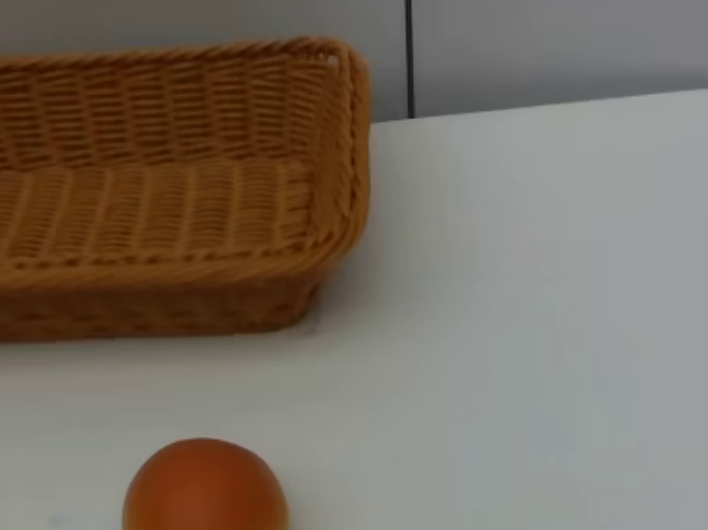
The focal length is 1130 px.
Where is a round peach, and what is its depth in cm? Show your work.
Pixel: (204, 523)
Opposite edges: (123, 523), (288, 523)
Apparent size = 288 - 123 = 165 px
Real size ≈ 6.2 cm
Depth = focal length · real size / apparent size = 1130 · 6.2 / 165 = 42.5 cm
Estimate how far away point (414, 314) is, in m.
0.546
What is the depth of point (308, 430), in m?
0.501
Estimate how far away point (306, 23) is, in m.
0.664
